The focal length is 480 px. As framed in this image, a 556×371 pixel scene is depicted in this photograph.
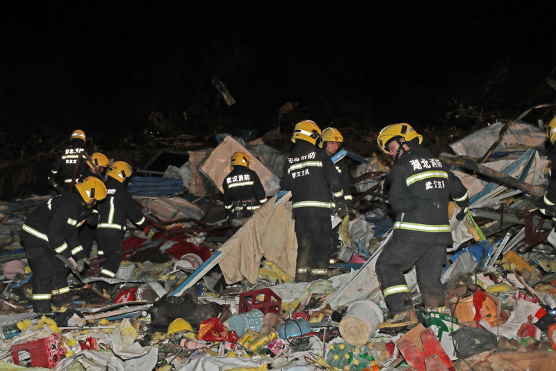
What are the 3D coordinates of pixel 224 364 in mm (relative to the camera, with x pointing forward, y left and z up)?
(3893, 433, -1453)

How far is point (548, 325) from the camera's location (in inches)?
165

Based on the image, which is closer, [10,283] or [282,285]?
[282,285]

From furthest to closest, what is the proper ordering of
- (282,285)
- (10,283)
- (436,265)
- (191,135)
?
(191,135) → (10,283) → (282,285) → (436,265)

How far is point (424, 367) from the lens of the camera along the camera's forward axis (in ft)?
12.0

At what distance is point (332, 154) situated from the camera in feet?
20.7

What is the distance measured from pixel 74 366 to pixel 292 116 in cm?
1035

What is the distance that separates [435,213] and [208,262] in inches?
106

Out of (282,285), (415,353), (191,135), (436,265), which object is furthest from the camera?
(191,135)

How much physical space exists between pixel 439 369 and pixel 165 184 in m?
6.43

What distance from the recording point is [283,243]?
19.5ft

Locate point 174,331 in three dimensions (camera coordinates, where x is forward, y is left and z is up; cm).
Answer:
(478, 103, -146)

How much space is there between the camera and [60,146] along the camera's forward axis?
43.0 feet

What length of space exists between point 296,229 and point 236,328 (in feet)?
5.27

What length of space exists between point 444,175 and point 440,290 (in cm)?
108

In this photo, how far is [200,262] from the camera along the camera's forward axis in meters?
6.46

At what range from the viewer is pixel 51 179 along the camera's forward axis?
25.0 feet

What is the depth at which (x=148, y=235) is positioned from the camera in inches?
299

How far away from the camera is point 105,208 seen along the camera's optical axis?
21.3 ft

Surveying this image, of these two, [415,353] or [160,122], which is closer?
[415,353]

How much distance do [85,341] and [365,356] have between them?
2650 millimetres

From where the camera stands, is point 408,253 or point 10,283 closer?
point 408,253

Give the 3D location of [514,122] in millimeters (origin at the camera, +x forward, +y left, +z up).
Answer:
(6992, -3458, 924)
